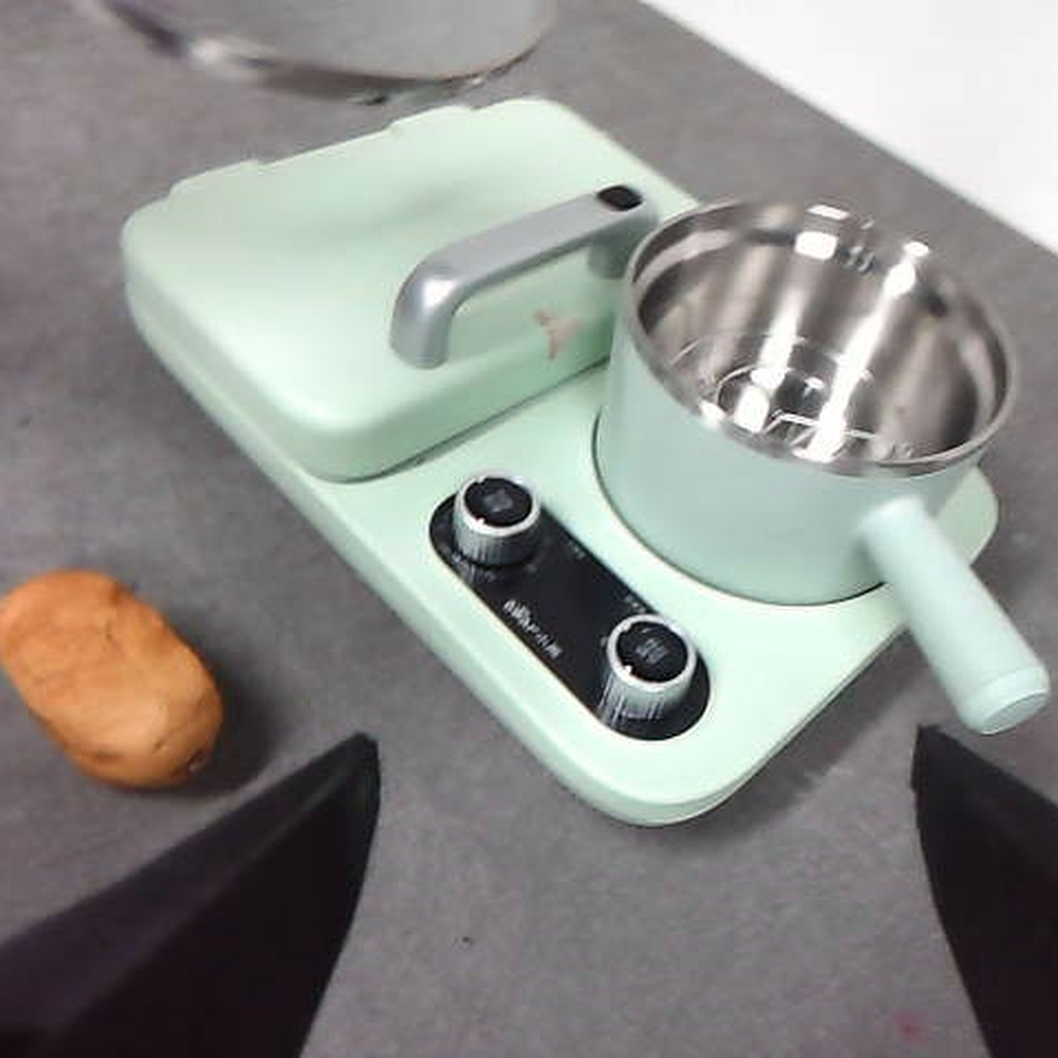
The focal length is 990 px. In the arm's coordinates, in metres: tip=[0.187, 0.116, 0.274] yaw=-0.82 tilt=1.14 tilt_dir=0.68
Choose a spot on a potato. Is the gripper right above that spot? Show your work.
Potato: pixel (122, 693)
Spot straight below the gripper: below the picture
Offset right in the picture ~ -0.146 m
Offset up in the picture ~ 0.127 m
Picture right, in the arm's axes = (cos(yaw), sin(yaw)) = (cos(-0.82), sin(-0.82)) = (0.682, -0.731)
Picture up, in the arm's axes = (-sin(yaw), cos(yaw)) = (0.731, 0.682)
Move = offset right * picture right + offset up * picture up = -0.146 * (0.682, -0.731) + 0.127 * (0.731, 0.682) = (-0.007, 0.193) m
Target = tip + move = (0.187, 0.116) + (-0.007, 0.193) = (0.180, 0.309) m
Distance to move = sqrt((-0.007)**2 + 0.193**2) = 0.193 m
Lined up (within 0.02 m)? 0.193 >= 0.02, so no
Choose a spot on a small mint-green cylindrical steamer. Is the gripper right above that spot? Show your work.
Small mint-green cylindrical steamer: pixel (812, 384)
Spot straight below the gripper: below the picture
Offset right in the picture ~ 0.099 m
Offset up in the picture ~ 0.289 m
Picture right, in the arm's axes = (cos(yaw), sin(yaw)) = (cos(-0.82), sin(-0.82)) = (0.682, -0.731)
Picture up, in the arm's axes = (-sin(yaw), cos(yaw)) = (0.731, 0.682)
Move = offset right * picture right + offset up * picture up = 0.099 * (0.682, -0.731) + 0.289 * (0.731, 0.682) = (0.279, 0.125) m
Target = tip + move = (0.187, 0.116) + (0.279, 0.125) = (0.466, 0.241) m
Distance to move = sqrt(0.279**2 + 0.125**2) = 0.306 m
Lined up (within 0.02 m)? 0.306 >= 0.02, so no
